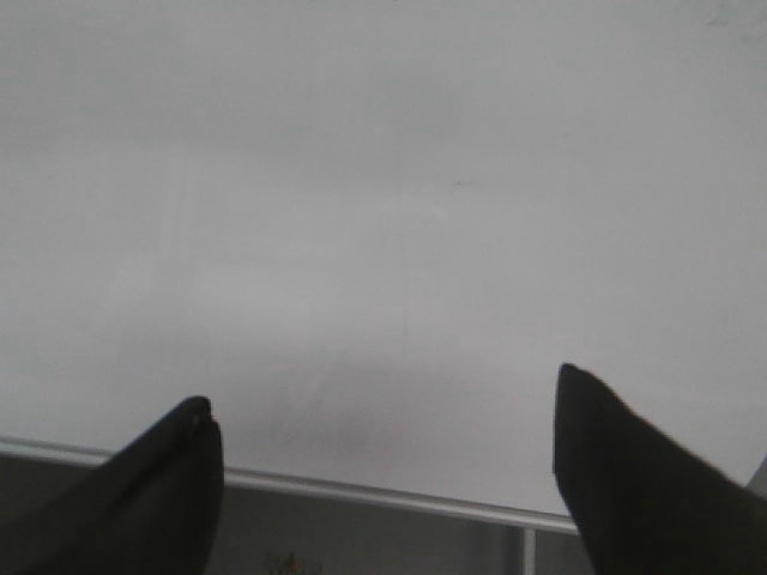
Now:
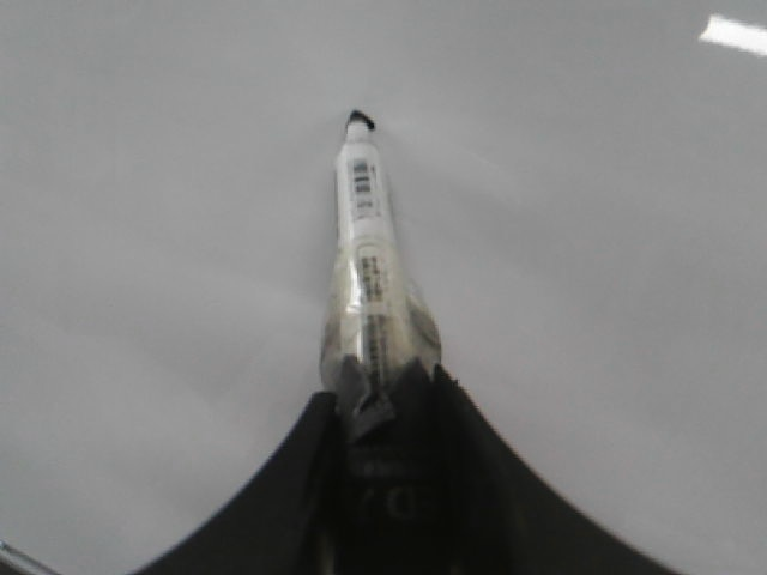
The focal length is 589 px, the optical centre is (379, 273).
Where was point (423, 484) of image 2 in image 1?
on the gripper
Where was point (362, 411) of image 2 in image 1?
on the gripper
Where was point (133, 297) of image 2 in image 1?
out of view
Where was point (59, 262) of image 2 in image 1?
out of view
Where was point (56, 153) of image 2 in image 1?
out of view
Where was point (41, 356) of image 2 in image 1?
out of view
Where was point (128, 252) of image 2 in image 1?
out of view
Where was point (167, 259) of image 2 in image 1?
out of view
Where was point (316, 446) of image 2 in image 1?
on the gripper
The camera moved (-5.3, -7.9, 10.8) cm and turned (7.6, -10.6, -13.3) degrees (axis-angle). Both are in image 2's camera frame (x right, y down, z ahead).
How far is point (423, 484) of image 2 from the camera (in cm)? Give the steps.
Same point in image 1: it moves with the camera, so can't triangulate
Depth ≈ 7.9 cm
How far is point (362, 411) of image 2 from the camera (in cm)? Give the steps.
Same point in image 1: it moves with the camera, so can't triangulate
Depth ≈ 10.3 cm
